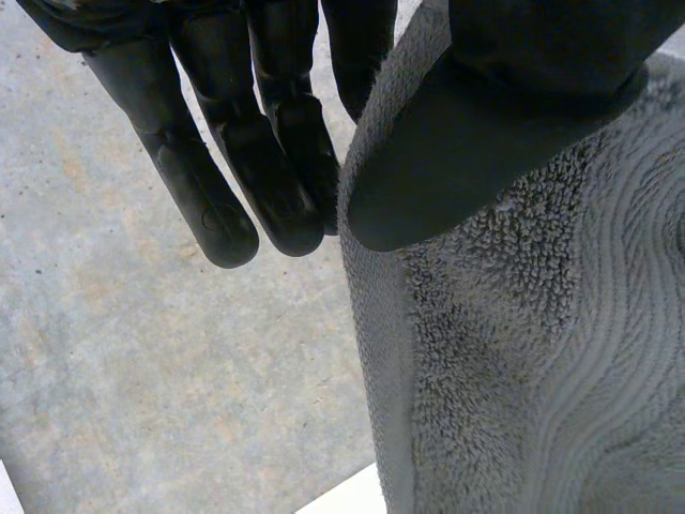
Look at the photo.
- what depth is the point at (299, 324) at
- The camera's distance to the point at (299, 324) comes out to 64.0cm.
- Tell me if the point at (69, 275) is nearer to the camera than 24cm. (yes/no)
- no
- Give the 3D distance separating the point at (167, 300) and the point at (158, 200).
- A straight line from the point at (167, 300) to the point at (158, 200) would be 15.0cm long.
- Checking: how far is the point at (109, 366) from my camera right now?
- The point at (109, 366) sits 58.0cm from the camera.
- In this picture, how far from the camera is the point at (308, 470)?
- The camera is separated from the point at (308, 470) by 61.0cm.
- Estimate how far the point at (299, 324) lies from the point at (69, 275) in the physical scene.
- The distance from the point at (69, 275) to the point at (299, 324) is 33.2cm.
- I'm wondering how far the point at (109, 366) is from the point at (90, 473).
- The vector from the point at (90, 473) to the point at (109, 366) has a length of 14.0cm.
